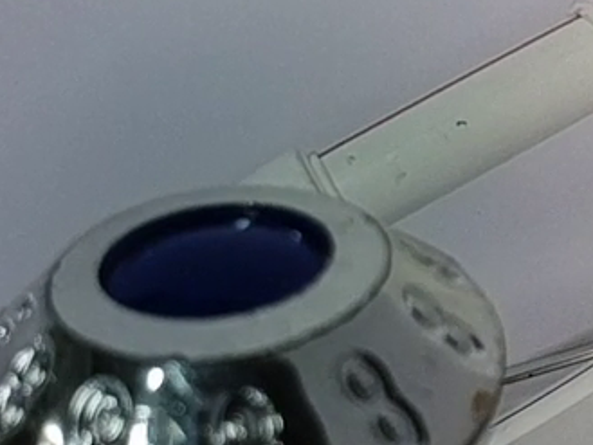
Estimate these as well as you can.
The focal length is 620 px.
the spot at (287, 116) z distance from camera (centimetres) ... 44.7
distance camera to the spot at (386, 85) (centimetres) ... 42.3
the spot at (437, 110)/the spot at (300, 130) farther from lens ... spot at (300, 130)
the spot at (148, 130) z distance from camera (centimetres) ... 47.1
measured distance the spot at (386, 85) to the spot at (572, 179) (centimetres) ... 16.2
sensor-to-spot at (76, 31) distance (centimetres) ... 42.5
depth to the spot at (572, 179) (centimetres) ... 44.5
